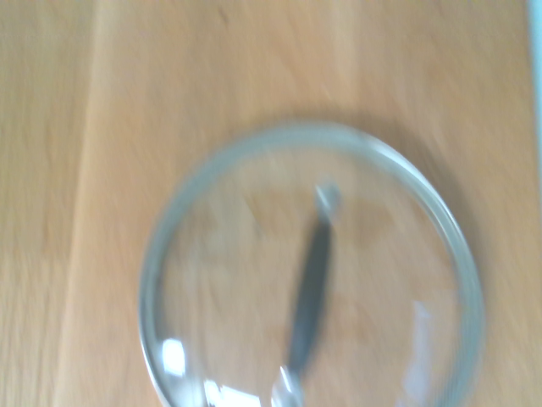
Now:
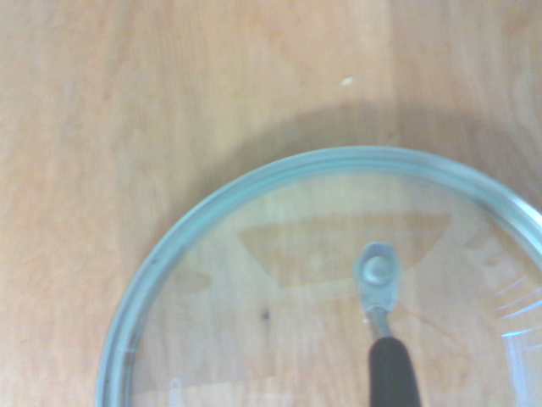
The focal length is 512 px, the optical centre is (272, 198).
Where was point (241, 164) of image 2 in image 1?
[257, 133]
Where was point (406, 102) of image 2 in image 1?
[363, 112]
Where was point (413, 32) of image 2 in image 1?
[373, 73]
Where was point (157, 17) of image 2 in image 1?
[222, 40]
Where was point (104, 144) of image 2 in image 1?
[176, 108]
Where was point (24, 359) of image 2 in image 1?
[100, 229]
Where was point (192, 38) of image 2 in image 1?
[240, 55]
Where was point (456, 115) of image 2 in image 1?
[393, 125]
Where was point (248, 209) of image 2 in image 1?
[256, 161]
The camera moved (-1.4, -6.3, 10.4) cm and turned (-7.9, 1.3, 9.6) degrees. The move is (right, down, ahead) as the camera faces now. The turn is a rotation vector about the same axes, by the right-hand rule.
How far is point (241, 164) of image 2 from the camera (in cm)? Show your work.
In image 1: (257, 133)
Lens distortion: small
Without the rotation = (257, 133) rotated by (7.9, -1.3, -9.6) degrees = (228, 64)
Shift in y = 64 − 164 = -100 px
Pixels from centre = 64 − 198 = -134 px
Depth = (focal length × move down − pixels from centre × move ahead) ÷ shift = (512 × (-6.3) − (-134) × 10.4) ÷ (-100) = (-3225.6 − (-1393.6)) ÷ (-100) = -1832 ÷ (-100) = 18.3 cm
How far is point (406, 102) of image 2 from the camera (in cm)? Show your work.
In image 1: (363, 112)
Lens distortion: small
Without the rotation = (363, 112) rotated by (7.9, -1.3, -9.6) degrees = (332, 24)
Shift in y = 24 − 102 = -78 px
Pixels from centre = 24 − 198 = -174 px
Depth = (focal length × move down − pixels from centre × move ahead) ÷ shift = (512 × (-6.3) − (-174) × 10.4) ÷ (-78) = (-3225.6 − (-1809.6)) ÷ (-78) = -1416 ÷ (-78) = 18.2 cm
